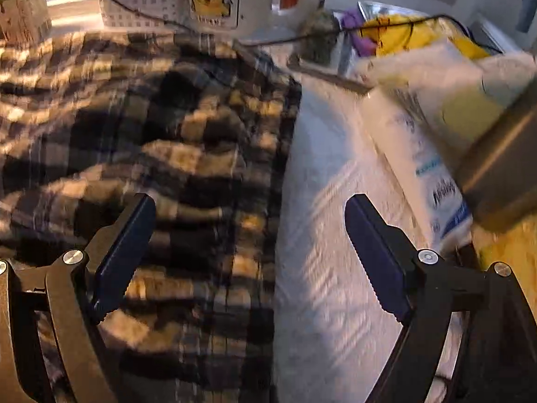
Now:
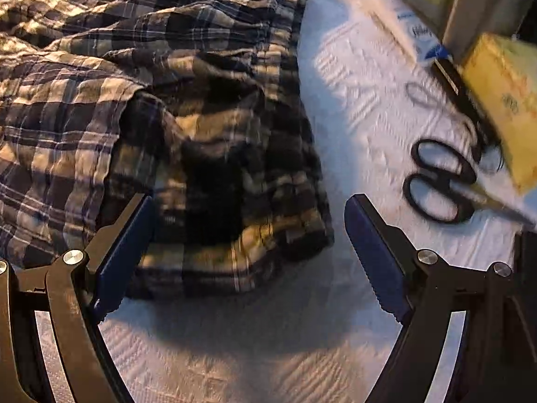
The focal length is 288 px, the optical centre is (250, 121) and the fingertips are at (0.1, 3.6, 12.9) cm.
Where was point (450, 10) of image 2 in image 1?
[485, 156]
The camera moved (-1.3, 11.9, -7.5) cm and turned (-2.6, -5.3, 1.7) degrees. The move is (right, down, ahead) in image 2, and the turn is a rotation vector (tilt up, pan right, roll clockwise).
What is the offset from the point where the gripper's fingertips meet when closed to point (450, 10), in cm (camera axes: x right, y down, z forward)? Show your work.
Match in image 1: (485, 156)
Lens distortion: too large to triangulate
Depth by eye ≈ 21.1 cm
Right of the camera ≈ 19.1 cm
Down from the camera ≈ -10.7 cm
Offset = (right, down, depth) − fingertips = (19.1, -10.7, 21.1) − (0.1, 3.6, 12.9) = (19.0, -14.3, 8.2) cm
Between the fingers? no
